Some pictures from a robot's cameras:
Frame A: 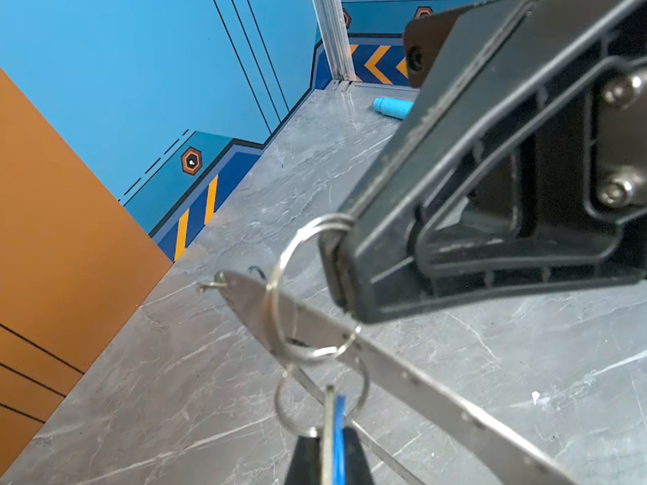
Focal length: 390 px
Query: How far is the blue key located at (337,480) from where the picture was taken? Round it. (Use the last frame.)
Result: 8 cm.
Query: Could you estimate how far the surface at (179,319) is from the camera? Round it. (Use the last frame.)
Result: 63 cm.
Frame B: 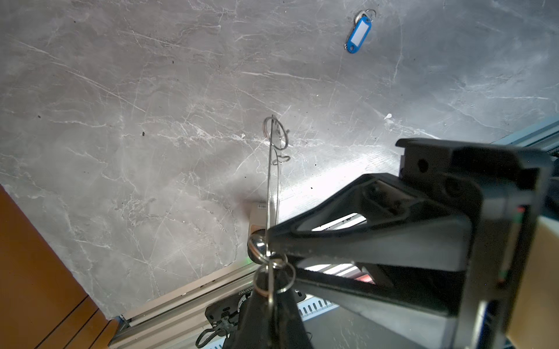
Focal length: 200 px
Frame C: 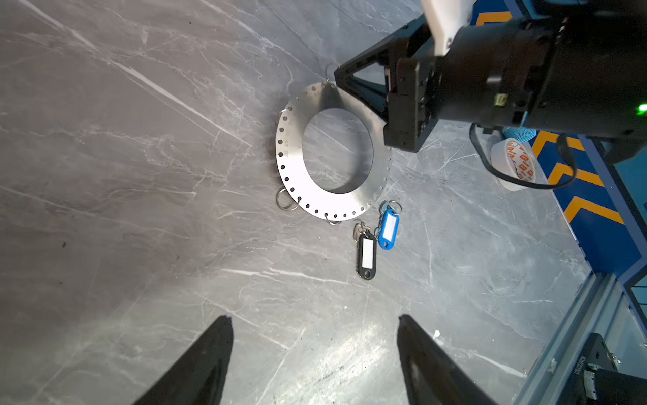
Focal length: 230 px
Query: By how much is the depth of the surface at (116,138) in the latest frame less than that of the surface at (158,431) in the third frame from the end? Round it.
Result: 35 cm.
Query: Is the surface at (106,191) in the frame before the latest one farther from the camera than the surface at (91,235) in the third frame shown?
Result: Yep.
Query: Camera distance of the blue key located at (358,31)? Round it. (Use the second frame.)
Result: 30 cm.
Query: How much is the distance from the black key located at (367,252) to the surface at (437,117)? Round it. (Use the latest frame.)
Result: 14 cm.
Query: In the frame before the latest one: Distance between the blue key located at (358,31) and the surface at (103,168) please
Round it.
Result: 46 cm.
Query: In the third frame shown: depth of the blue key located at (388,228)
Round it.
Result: 27 cm.
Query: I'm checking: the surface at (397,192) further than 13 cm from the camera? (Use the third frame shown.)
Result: Yep.
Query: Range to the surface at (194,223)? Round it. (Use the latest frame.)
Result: 19 cm.
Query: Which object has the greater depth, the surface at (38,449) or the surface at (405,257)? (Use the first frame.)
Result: The surface at (38,449).
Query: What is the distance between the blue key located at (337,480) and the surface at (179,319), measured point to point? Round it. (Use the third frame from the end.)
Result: 60 cm.
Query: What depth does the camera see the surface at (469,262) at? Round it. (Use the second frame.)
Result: 8 cm.
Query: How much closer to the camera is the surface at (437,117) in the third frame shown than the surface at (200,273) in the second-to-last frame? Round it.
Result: 21 cm.
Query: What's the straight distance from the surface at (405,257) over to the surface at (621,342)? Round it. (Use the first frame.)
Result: 50 cm.
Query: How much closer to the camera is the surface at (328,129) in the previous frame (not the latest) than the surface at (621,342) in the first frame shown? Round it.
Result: 11 cm.
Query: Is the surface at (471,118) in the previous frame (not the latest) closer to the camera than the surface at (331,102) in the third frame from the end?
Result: Yep.
